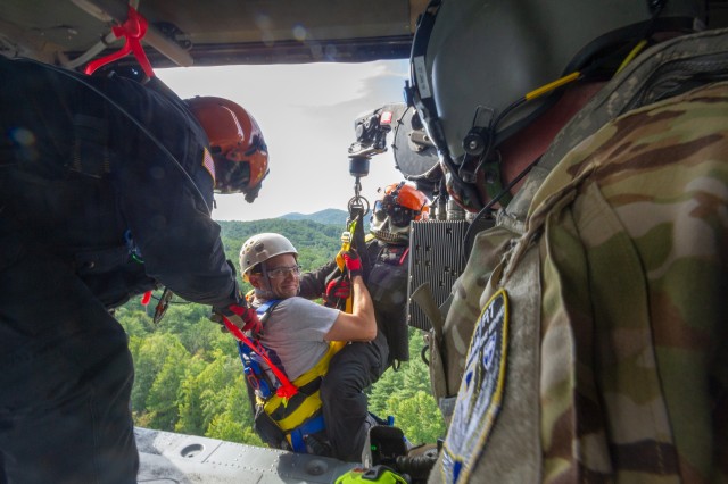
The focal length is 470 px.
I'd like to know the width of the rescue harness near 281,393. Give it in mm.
Maybe 428 millimetres.

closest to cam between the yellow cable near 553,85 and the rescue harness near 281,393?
The yellow cable, by the look of it.

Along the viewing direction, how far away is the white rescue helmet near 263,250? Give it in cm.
Close to 193.9 centimetres.

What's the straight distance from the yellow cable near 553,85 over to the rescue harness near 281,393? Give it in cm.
It comes to 146.0 centimetres.

